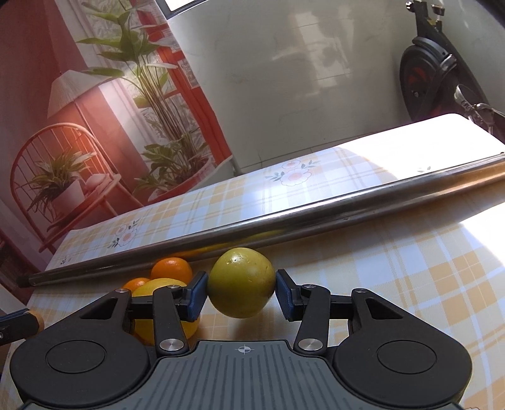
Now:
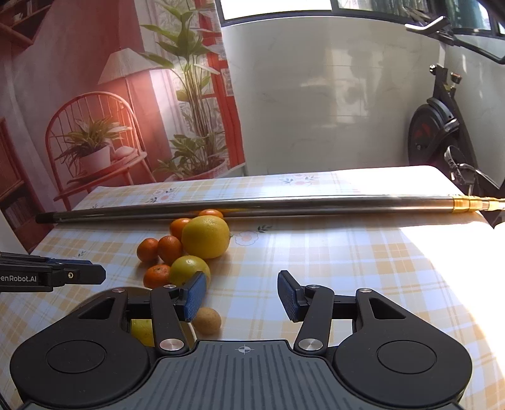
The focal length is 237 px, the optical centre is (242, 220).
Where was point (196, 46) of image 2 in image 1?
[143, 45]
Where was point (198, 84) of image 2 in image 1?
[156, 85]
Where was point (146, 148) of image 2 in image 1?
[118, 169]
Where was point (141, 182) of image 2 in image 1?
[123, 207]
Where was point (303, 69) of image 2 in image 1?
[268, 39]
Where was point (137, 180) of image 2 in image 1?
[118, 206]
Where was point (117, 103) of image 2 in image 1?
[74, 131]
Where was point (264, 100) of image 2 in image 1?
[236, 83]
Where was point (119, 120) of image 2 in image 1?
[81, 148]
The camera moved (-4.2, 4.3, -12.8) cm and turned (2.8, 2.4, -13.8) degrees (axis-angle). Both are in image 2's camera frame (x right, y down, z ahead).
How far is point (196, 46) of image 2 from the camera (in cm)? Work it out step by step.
Same point in image 1: (143, 45)
Lens distortion: too large to triangulate
Depth by eye ~ 83.1 cm
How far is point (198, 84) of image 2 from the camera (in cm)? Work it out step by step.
Same point in image 1: (156, 85)
Lens distortion: too large to triangulate
Depth by eye ~ 92.8 cm
